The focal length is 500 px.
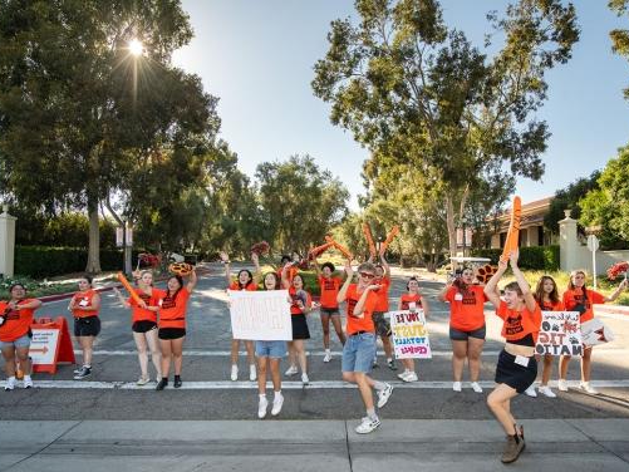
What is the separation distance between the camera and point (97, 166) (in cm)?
3296

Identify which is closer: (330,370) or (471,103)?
(330,370)

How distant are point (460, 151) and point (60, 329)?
2488 centimetres

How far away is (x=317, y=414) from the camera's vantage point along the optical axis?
6.54 metres

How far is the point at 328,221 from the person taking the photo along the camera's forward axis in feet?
180

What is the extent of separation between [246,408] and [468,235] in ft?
74.7

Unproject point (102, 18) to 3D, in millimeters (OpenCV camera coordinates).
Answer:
(-13842, -14214, 32428)

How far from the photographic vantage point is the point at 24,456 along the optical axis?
5387 millimetres

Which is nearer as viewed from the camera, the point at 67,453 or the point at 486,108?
the point at 67,453

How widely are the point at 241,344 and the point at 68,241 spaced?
37.1m

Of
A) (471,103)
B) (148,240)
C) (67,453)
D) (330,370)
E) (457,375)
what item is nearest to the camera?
(67,453)

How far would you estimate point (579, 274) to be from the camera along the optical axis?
770 cm

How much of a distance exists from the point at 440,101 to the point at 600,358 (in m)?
22.2

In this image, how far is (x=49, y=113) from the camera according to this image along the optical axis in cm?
2974

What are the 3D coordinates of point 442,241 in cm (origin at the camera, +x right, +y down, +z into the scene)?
(1193, 53, 4620)

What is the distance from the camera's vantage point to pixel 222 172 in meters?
66.7

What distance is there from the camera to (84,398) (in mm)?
7302

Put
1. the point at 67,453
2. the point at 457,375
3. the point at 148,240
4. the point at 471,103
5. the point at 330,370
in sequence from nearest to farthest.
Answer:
1. the point at 67,453
2. the point at 457,375
3. the point at 330,370
4. the point at 471,103
5. the point at 148,240

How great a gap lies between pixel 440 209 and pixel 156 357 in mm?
38489

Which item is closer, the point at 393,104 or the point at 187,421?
the point at 187,421

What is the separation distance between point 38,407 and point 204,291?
18.5 m

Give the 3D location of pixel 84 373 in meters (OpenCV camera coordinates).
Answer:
(-3.87, 2.32, 8.37)

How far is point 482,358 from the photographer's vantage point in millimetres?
9948
